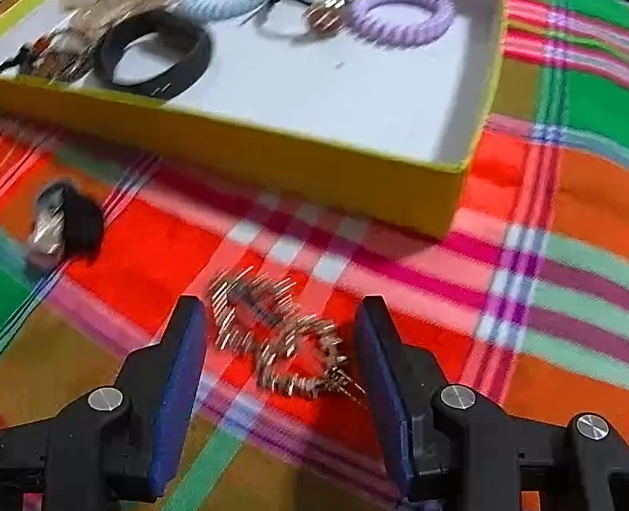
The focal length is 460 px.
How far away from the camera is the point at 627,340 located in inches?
4.55

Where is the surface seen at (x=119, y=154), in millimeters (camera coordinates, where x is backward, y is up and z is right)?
(-176, 41, -80)

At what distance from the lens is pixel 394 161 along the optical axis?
119 millimetres

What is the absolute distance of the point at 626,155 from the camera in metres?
0.151

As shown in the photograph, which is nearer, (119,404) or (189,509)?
(119,404)

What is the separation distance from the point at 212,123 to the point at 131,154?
2.30 inches

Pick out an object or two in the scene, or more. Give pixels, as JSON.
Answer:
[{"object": "gold spiky chain bracelet", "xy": [281, 337]}]

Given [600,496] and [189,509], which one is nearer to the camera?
[600,496]

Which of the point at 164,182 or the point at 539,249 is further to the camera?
the point at 164,182

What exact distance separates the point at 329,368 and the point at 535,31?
0.194 metres

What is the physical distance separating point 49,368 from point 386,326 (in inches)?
4.11

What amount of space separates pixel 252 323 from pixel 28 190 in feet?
0.394

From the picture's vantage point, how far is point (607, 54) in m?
0.183

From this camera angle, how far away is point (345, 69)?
0.613 feet

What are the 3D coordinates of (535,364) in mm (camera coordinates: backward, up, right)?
(-117, -32, 62)

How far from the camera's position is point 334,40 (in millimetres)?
199

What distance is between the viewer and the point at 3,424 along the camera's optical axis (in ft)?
0.384

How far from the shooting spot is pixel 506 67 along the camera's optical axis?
0.182 metres
